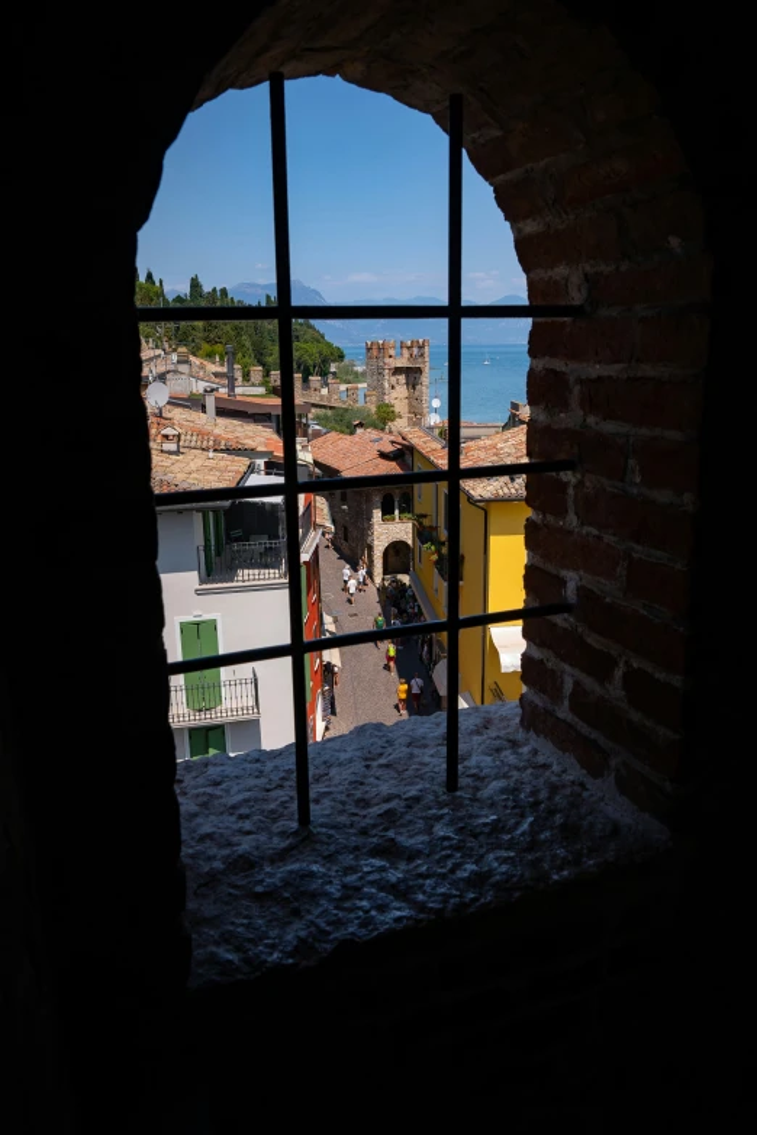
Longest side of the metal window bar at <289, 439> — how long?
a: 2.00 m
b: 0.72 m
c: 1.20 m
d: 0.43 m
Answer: c
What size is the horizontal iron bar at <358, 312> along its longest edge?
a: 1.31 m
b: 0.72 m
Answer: b
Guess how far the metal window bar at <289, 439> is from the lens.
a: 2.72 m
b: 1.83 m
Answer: b
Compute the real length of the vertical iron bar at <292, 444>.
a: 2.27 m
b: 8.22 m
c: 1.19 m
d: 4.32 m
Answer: c
